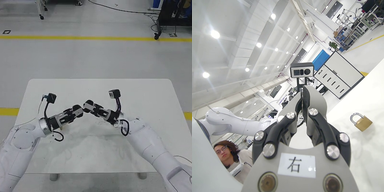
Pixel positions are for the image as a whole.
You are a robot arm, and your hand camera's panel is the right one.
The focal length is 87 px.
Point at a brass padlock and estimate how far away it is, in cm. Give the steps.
Position in the image: (361, 122)
Opposite edges: (352, 114), (368, 127)
Span in the image = √((368 − 352)² + (127 − 114)²) = 21 px
Physical span ≈ 6.3 cm
Distance = focal length × physical span ÷ span in the image = 87 × 6.3 ÷ 21 = 26.1 cm
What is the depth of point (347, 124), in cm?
35.2
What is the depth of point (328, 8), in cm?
507.0
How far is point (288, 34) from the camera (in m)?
4.66
